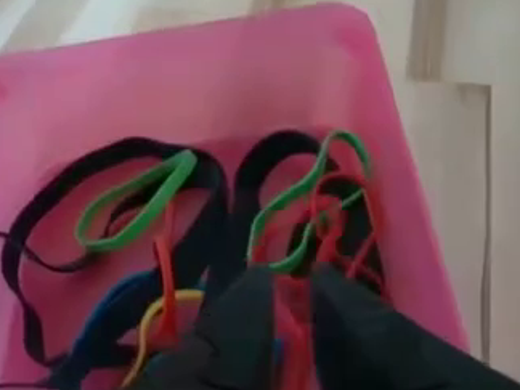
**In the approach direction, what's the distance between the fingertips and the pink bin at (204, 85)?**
6.4 inches

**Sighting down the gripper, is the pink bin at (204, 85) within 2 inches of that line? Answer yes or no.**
yes

